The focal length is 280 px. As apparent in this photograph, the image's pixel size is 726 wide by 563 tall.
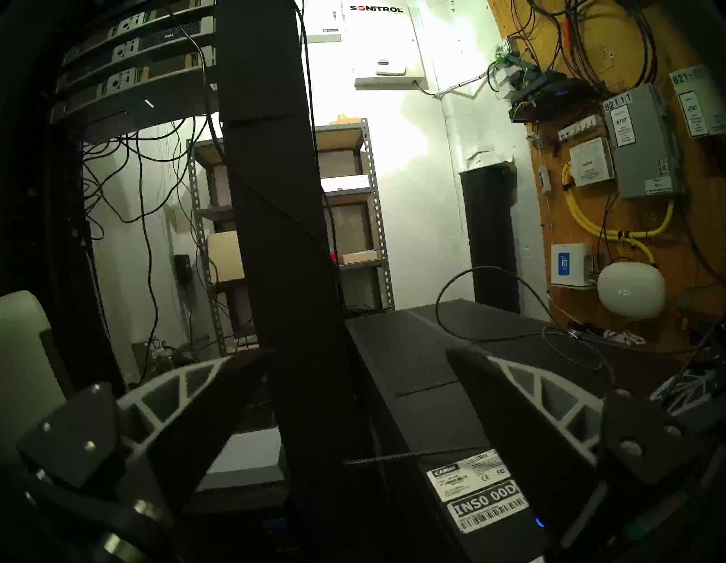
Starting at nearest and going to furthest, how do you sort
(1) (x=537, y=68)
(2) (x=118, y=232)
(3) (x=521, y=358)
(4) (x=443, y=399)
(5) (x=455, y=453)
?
(5) (x=455, y=453) < (4) (x=443, y=399) < (3) (x=521, y=358) < (2) (x=118, y=232) < (1) (x=537, y=68)

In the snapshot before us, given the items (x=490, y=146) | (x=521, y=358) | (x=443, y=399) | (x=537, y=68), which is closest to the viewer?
(x=443, y=399)

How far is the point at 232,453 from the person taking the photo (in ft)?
2.250

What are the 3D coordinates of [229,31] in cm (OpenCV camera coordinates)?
(-21.9, -41.1, 37.4)

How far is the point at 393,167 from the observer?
174.6cm

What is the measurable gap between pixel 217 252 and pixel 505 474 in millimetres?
1425

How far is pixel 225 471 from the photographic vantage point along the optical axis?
61.4 cm

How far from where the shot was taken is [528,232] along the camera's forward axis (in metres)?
1.554

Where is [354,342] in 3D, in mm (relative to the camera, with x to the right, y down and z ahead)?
(-11, 118, 507)

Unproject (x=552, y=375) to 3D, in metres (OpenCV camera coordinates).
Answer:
(0.056, 0.028, 0.074)

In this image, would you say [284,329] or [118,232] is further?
[118,232]

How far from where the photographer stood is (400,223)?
1.771 metres

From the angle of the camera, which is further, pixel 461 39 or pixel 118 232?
pixel 461 39

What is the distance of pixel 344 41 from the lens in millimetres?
1597

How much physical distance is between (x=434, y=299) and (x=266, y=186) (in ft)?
5.210

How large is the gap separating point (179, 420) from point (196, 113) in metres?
0.852

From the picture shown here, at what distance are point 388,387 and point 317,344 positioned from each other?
16.4 cm

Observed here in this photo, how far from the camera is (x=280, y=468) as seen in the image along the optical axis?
2.087 feet

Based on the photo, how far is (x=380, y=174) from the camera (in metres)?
1.732

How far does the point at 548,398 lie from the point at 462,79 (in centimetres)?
228.0

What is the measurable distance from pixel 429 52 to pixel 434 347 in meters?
2.161

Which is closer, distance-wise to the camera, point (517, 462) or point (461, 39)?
point (517, 462)

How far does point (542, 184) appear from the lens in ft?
4.279
